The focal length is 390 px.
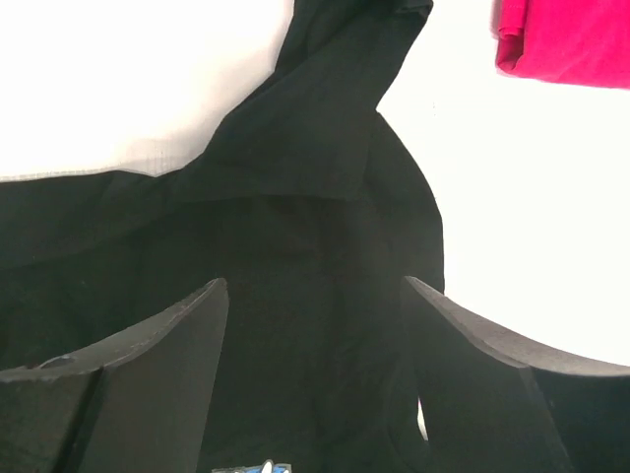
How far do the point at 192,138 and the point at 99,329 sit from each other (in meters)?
0.148

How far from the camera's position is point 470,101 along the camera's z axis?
0.292 metres

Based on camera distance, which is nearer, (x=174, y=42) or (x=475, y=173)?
(x=174, y=42)

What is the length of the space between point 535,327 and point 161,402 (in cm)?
36.0

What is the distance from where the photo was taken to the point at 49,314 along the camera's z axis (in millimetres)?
257

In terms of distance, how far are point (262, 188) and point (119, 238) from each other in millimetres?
105

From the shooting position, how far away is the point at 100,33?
0.231 meters

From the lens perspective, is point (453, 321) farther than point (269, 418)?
No

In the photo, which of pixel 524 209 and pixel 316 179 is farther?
pixel 524 209

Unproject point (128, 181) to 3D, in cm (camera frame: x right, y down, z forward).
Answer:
(-11.8, -3.8, 23.9)

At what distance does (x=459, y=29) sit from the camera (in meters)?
0.278

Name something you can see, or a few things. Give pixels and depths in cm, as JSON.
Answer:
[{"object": "sleeve", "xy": [344, 59], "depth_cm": 22.7}]

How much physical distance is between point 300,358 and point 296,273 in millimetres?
70

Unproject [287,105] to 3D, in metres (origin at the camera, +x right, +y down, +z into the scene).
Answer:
(-0.017, -0.081, 0.229)

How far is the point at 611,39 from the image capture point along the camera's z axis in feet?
0.920

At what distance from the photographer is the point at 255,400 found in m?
0.305

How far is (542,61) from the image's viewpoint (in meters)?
0.270

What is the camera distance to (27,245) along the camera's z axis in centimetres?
23.9
